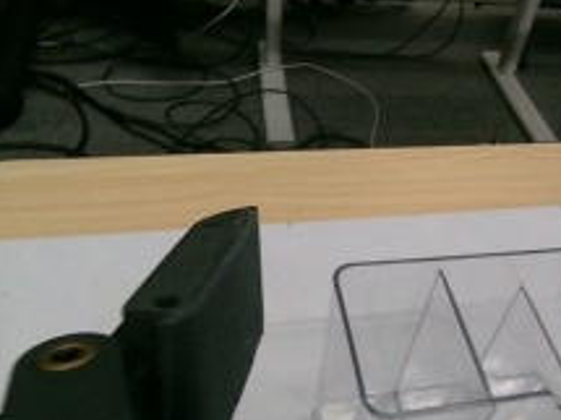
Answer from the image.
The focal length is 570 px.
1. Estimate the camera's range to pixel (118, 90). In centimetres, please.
158.9 cm.
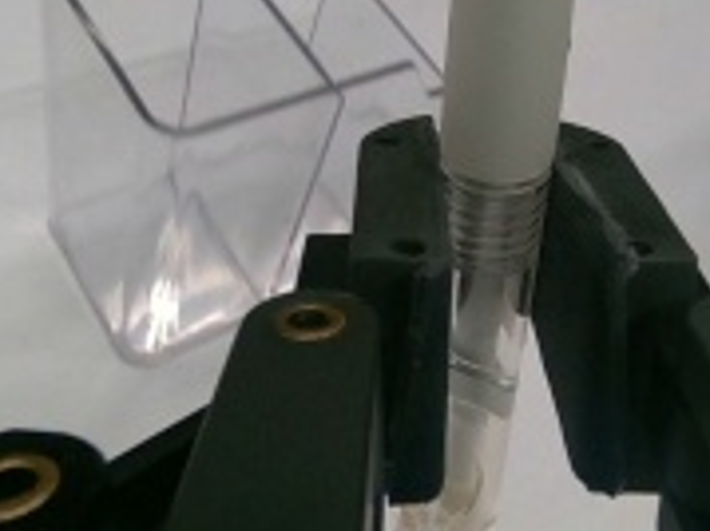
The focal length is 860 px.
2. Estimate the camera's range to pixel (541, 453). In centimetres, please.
26.1 cm.
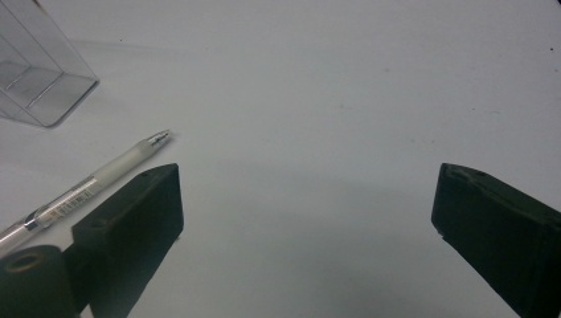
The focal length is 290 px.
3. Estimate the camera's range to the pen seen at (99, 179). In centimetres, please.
17.8 cm.
